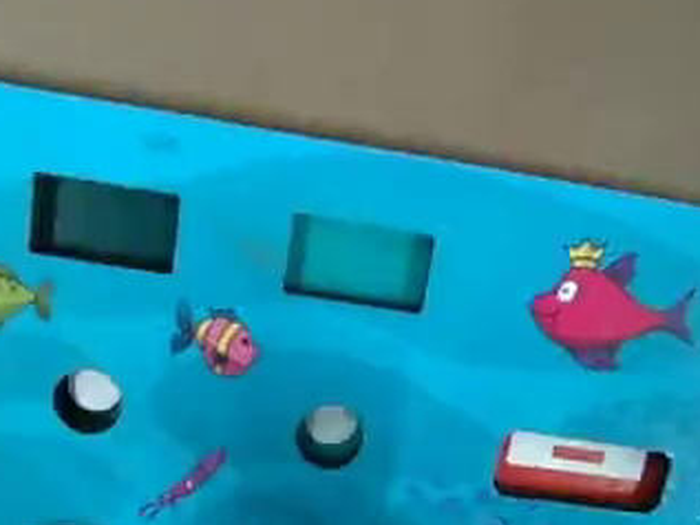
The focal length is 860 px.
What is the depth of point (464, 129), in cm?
15.4
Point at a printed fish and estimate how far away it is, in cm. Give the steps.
Pixel: (221, 338)
Edges: (178, 332), (256, 349)
Span in the image = √((256 - 178)² + (349 - 332)²) = 80 px
Physical span ≈ 1.5 cm
Depth = focal length × physical span / span in the image = 860 × 1.5 / 80 = 16.1 cm
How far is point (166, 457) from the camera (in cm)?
16.6
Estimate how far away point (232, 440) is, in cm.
16.5
